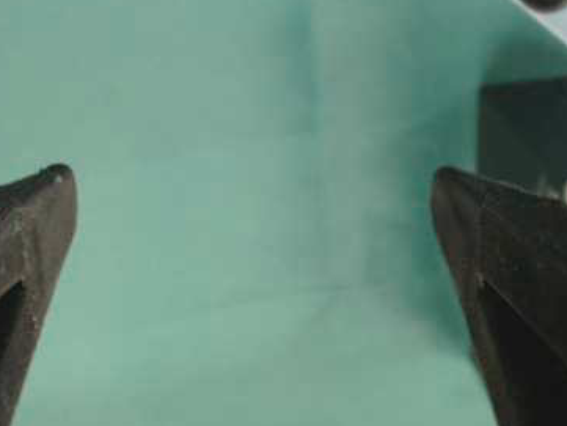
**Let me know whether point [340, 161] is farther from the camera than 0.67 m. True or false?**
false

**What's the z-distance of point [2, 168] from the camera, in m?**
Somewhere near 0.389 m.

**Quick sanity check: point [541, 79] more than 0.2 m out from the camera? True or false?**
true

